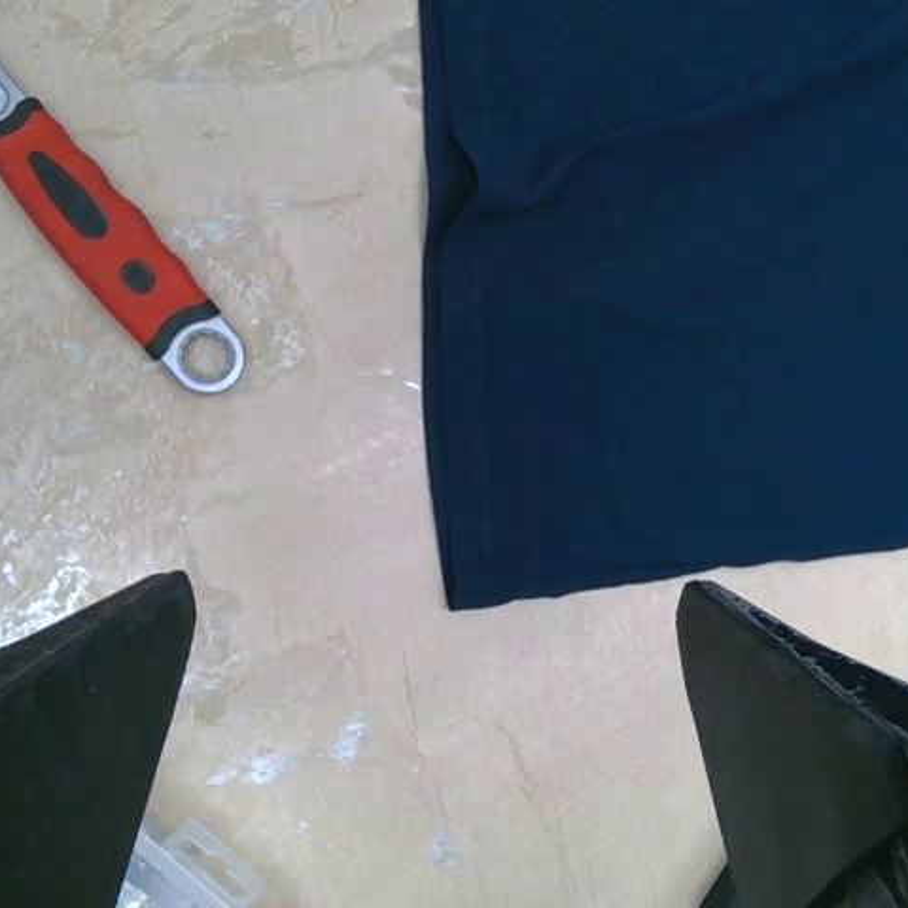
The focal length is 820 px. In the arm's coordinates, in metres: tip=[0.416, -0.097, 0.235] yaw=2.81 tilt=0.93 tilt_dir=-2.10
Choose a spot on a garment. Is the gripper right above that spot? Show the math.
Garment: pixel (844, 250)
Spot straight below the gripper: (326, 542)
Error right in the picture ~ 0.269 m
Error up in the picture ~ 0.153 m
Picture right, in the arm's axes = (cos(yaw), sin(yaw)) = (cos(2.81), sin(2.81)) = (-0.946, 0.326)
Picture up, in the arm's axes = (-sin(yaw), cos(yaw)) = (-0.326, -0.946)
Move = error right * picture right + error up * picture up = 0.269 * (-0.946, 0.326) + 0.153 * (-0.326, -0.946) = (-0.304, -0.057) m
New position = tip + move = (0.416, -0.097) + (-0.304, -0.057) = (0.112, -0.154) m
Distance to move = sqrt((-0.304)**2 + (-0.057)**2) = 0.309 m
Lined up (within 0.02 m)? 0.309 >= 0.02, so no
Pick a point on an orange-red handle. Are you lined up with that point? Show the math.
Orange-red handle: pixel (99, 231)
Spot straight below the gripper: (326, 542)
Error right in the picture ~ -0.093 m
Error up in the picture ~ 0.123 m
Picture right, in the arm's axes = (cos(yaw), sin(yaw)) = (cos(2.81), sin(2.81)) = (-0.946, 0.326)
Picture up, in the arm's axes = (-sin(yaw), cos(yaw)) = (-0.326, -0.946)
Move = error right * picture right + error up * picture up = -0.093 * (-0.946, 0.326) + 0.123 * (-0.326, -0.946) = (0.048, -0.147) m
New position = tip + move = (0.416, -0.097) + (0.048, -0.147) = (0.464, -0.244) m
Distance to move = sqrt(0.048**2 + (-0.147)**2) = 0.155 m
Lined up (within 0.02 m)? 0.155 >= 0.02, so no
